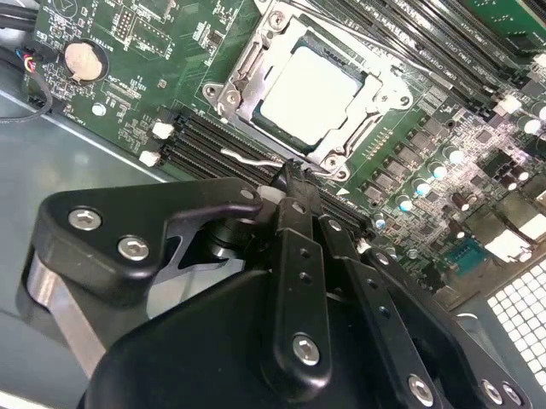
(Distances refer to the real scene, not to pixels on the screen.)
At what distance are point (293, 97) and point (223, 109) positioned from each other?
41 millimetres

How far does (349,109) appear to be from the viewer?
0.19 metres

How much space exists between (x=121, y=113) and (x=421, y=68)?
0.17 meters

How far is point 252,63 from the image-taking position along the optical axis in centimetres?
17.8

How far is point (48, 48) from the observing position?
0.18m

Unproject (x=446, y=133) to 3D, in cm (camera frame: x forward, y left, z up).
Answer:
(19.6, -10.2, 4.1)

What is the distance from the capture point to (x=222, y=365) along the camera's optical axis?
0.196 ft

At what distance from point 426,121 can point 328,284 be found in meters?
0.13

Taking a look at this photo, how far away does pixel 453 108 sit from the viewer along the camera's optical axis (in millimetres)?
190

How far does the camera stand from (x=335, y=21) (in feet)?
0.55

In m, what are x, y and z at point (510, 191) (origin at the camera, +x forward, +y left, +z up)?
(0.214, -0.153, 0.007)

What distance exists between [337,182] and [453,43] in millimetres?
97

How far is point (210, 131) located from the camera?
0.20m

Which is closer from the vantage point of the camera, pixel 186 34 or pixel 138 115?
pixel 186 34

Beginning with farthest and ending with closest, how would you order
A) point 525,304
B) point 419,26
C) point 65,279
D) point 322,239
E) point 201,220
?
point 525,304
point 419,26
point 322,239
point 201,220
point 65,279

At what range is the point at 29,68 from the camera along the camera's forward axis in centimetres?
17.1

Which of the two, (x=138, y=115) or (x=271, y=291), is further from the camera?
(x=138, y=115)
